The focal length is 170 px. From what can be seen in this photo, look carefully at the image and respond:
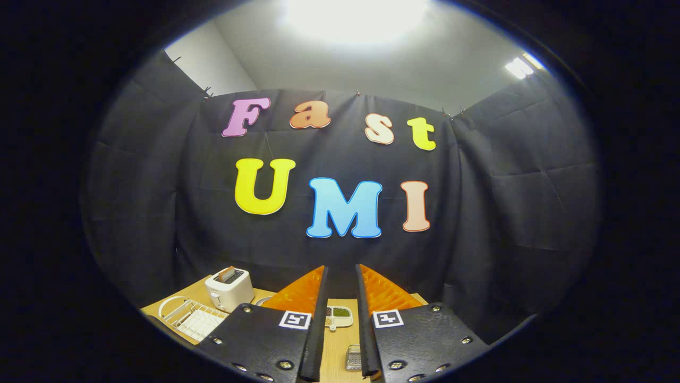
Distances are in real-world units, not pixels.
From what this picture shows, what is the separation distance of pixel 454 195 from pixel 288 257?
972 millimetres

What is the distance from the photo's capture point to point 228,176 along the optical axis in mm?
748

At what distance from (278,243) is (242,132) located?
2.314 ft

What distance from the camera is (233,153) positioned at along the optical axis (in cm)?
76.3

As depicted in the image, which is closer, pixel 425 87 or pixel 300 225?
pixel 300 225

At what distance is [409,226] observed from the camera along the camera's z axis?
2.729ft

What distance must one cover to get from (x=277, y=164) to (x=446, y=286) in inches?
48.55

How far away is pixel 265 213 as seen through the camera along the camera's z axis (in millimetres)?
756

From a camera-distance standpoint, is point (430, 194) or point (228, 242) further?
point (430, 194)

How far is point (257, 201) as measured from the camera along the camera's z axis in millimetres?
757

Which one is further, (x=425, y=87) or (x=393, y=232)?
(x=425, y=87)

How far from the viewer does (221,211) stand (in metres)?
0.723

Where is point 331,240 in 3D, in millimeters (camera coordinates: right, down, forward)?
(-65, 223, 778)

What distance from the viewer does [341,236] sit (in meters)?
0.786

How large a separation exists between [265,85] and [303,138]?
2156 mm

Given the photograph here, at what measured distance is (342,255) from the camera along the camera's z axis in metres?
0.777

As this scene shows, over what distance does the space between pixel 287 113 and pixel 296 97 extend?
6.05 inches

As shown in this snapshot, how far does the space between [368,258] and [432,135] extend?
0.898 meters

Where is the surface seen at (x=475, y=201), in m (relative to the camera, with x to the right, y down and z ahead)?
(0.734, 0.018, 0.782)

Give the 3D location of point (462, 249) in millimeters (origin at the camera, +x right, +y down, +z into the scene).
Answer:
(662, 329, 784)

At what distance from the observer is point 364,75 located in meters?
1.656
